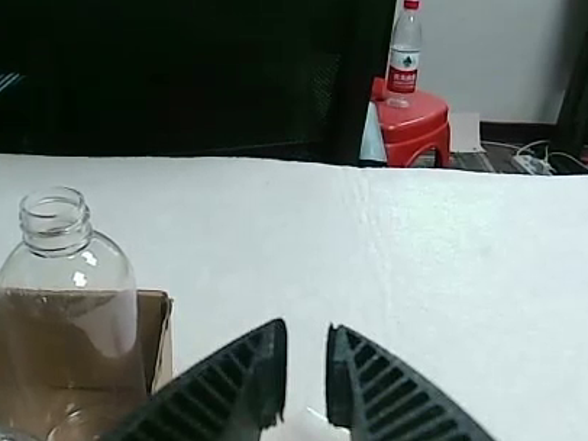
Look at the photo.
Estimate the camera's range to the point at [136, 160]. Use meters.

0.466

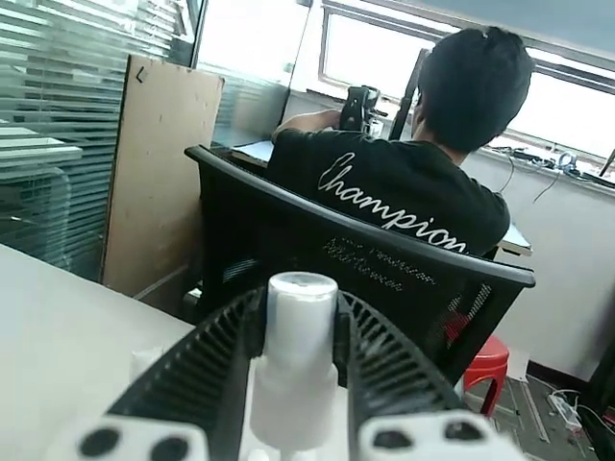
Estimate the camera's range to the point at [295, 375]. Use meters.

0.130

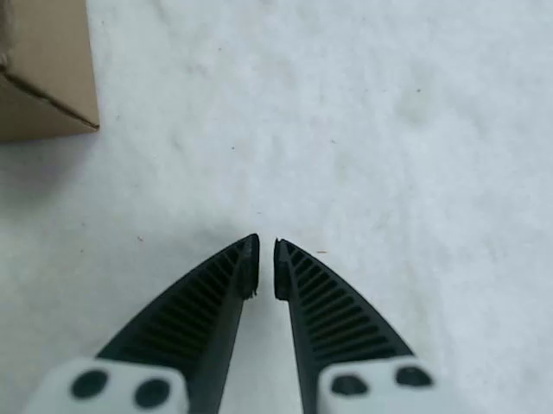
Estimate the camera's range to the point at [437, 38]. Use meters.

0.188

